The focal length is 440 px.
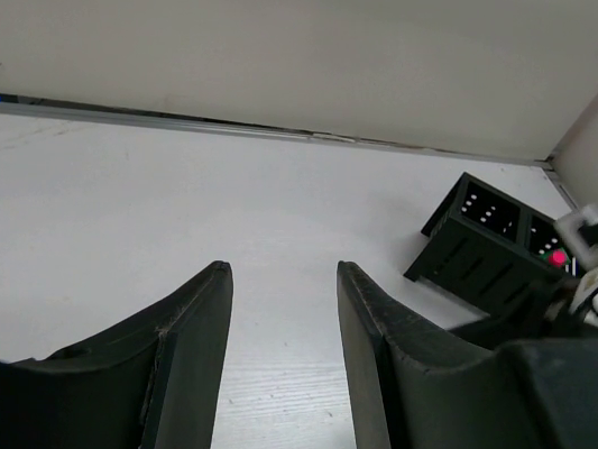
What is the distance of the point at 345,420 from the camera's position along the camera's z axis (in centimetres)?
46.2

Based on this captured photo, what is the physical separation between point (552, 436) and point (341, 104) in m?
0.75

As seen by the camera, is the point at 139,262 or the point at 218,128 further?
the point at 218,128

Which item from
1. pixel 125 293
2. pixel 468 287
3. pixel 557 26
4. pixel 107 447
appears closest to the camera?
pixel 107 447

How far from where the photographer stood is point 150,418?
70 mm

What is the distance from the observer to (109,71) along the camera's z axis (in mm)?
626

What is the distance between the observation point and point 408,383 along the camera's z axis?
54mm

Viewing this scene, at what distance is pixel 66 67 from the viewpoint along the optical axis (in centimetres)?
61.0

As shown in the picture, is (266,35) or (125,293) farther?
(266,35)

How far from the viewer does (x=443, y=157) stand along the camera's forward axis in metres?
0.83

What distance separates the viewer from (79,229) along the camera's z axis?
1.709 feet

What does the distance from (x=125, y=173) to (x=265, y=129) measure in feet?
0.82

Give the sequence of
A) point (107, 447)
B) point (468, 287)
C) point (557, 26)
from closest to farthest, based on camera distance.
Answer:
point (107, 447) < point (468, 287) < point (557, 26)

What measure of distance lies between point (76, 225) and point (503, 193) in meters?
0.54

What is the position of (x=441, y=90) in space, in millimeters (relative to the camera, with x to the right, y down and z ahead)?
(250, -235, 764)

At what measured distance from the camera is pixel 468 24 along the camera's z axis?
67.3 centimetres

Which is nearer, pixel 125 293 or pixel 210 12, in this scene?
pixel 125 293

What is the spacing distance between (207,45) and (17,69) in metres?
0.26

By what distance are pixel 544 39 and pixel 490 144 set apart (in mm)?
223

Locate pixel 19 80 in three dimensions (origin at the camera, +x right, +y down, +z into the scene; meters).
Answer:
(-0.392, -0.203, 0.610)

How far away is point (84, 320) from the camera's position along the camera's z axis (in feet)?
1.49

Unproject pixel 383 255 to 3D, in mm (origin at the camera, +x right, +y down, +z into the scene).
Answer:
(120, 44, 627)

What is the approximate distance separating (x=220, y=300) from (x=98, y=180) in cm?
51.5
